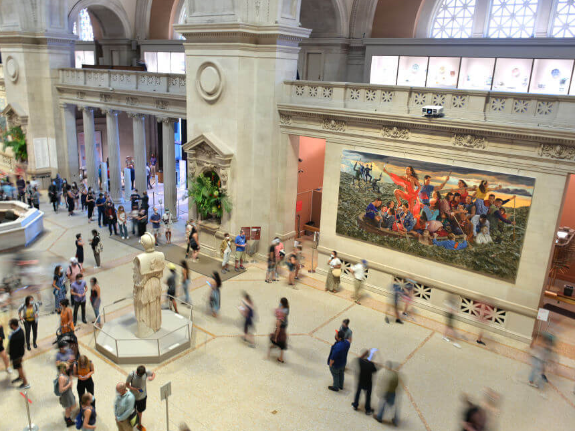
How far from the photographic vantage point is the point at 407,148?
39.6ft

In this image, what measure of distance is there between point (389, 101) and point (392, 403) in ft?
24.9

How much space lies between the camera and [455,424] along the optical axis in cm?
835

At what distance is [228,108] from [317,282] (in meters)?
5.96

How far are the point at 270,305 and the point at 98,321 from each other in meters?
4.30

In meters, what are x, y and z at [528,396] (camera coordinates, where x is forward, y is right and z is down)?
(9.30, 4.71, 3.54)

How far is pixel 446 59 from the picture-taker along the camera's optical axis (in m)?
17.7

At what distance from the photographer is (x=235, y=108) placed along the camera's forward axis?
14.2 m

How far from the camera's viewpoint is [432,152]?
11666 millimetres

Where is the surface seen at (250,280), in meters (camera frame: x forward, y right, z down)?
(14.08, -1.12, 1.95)

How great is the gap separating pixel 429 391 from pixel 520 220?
4.47 meters

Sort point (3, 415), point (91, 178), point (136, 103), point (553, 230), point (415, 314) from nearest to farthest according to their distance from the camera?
point (3, 415), point (553, 230), point (415, 314), point (136, 103), point (91, 178)

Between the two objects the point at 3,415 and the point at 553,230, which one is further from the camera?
the point at 553,230

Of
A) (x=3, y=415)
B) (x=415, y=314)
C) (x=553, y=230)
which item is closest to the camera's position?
(x=3, y=415)

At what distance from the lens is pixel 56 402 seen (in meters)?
8.30

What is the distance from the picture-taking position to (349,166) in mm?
13283

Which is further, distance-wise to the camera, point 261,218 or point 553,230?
point 261,218

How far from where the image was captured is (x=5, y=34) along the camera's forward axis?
69.1 feet

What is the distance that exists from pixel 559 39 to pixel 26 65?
21.6 meters

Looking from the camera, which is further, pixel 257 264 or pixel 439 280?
pixel 257 264

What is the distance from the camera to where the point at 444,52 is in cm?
1753

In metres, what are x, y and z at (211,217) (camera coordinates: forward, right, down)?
(16.12, -2.62, 0.07)

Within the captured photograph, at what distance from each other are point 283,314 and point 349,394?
6.45 ft
